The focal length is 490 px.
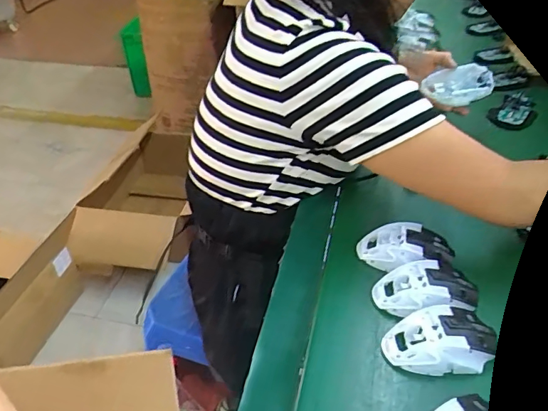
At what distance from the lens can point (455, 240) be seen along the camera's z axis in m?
0.624

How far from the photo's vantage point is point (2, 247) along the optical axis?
138.2cm

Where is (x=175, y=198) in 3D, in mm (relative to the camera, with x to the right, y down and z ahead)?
(-369, -28, 1854)

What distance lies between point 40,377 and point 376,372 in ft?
1.014

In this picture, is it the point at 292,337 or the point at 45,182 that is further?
the point at 45,182

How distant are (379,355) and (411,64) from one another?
55.3 centimetres

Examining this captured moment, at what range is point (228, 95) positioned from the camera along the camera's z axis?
661mm

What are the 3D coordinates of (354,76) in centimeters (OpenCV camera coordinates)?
(9.3, -14.9, 57.3)

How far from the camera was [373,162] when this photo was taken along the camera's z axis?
588 millimetres

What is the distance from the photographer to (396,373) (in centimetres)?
50.1

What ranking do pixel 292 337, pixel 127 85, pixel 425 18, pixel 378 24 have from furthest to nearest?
pixel 127 85 → pixel 425 18 → pixel 378 24 → pixel 292 337

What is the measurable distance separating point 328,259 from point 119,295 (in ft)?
3.643

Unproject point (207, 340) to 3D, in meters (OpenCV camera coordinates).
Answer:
(-0.111, 0.227, 0.829)

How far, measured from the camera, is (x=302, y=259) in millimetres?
635

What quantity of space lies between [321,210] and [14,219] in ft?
5.433

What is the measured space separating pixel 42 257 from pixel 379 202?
1021 millimetres

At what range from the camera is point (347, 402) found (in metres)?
0.475

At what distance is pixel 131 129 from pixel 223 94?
1.632 metres

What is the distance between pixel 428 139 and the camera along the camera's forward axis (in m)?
0.550

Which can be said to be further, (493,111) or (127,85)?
(127,85)

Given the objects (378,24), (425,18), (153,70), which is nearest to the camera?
(378,24)

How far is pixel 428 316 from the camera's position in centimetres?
51.1

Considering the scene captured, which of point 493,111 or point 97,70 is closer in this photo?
point 493,111
